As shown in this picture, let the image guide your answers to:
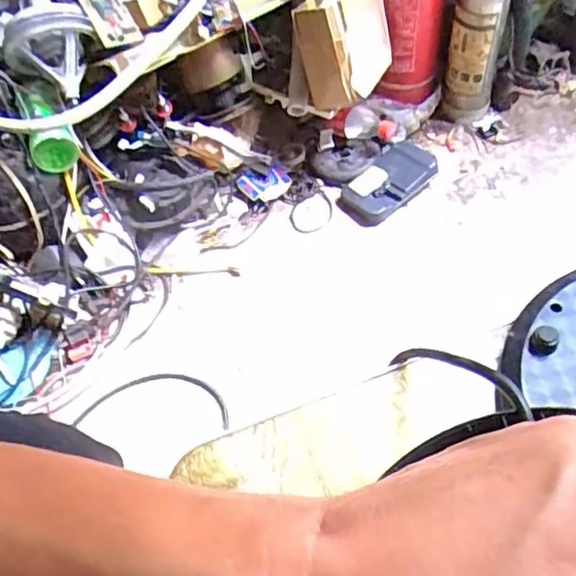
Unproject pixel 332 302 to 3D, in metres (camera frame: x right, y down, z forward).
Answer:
(0.076, 0.026, 1.072)

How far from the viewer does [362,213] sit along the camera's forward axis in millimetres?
1097

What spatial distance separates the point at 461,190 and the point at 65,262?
2.280 feet

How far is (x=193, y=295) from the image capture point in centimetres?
104.2

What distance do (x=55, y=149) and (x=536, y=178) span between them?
821 millimetres

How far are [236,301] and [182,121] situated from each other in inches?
13.16

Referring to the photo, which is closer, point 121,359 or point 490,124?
point 121,359

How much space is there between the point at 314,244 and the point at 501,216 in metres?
0.34

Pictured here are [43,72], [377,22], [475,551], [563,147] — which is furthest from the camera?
[563,147]

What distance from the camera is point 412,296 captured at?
105.8cm

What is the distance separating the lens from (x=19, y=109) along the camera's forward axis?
92.4 cm

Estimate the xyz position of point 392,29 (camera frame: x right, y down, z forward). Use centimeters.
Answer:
(18.6, -46.0, 111.8)

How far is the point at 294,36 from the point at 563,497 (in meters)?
0.98

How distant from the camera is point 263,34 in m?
1.06

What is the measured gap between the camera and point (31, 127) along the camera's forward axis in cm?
86.0

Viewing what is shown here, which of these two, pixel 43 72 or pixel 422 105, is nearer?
pixel 43 72

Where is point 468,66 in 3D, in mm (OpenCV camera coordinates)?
(326, -399, 1127)

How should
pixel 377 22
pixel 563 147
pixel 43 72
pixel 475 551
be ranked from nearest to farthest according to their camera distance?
1. pixel 475 551
2. pixel 43 72
3. pixel 377 22
4. pixel 563 147

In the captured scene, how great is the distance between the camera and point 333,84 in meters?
1.05

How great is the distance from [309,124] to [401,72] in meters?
0.21

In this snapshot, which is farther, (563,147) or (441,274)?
(563,147)

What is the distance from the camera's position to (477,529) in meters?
0.15

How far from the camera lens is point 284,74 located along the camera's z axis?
45.37 inches
